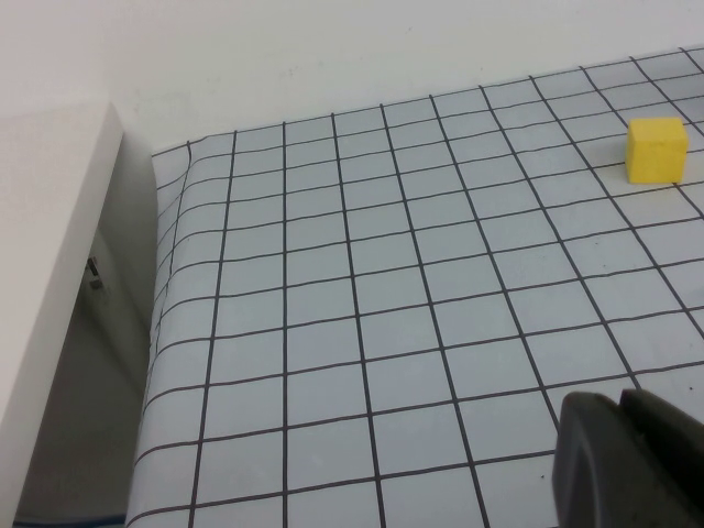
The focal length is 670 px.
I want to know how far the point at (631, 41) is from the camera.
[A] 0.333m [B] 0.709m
B
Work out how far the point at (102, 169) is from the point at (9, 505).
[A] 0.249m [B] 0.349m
B
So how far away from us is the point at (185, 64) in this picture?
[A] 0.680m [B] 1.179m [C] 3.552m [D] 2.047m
A
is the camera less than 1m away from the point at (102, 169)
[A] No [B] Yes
B
